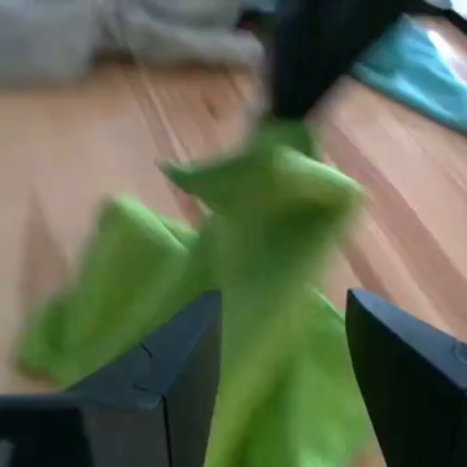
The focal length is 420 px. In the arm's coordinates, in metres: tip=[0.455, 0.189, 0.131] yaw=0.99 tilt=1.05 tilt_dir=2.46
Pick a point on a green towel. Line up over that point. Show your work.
Green towel: at (132, 266)
Going straight down, the gripper lands at: (220, 438)
Error right in the picture ≈ -0.054 m
Error up in the picture ≈ 0.070 m
Picture right, in the arm's axes = (cos(yaw), sin(yaw)) = (cos(0.99), sin(0.99)) = (0.549, 0.836)
Picture up, in the arm's axes = (-sin(yaw), cos(yaw)) = (-0.836, 0.549)
Move = error right × picture right + error up × picture up = -0.054 × (0.549, 0.836) + 0.070 × (-0.836, 0.549) = (-0.088, -0.007) m
New position = tip + move = (0.455, 0.189) + (-0.088, -0.007) = (0.367, 0.182) m
Length of the move = √((-0.088)² + (-0.007)²) = 0.088 m
Lined up before moving (within 0.02 m)? 0.088 ≥ 0.02, so no
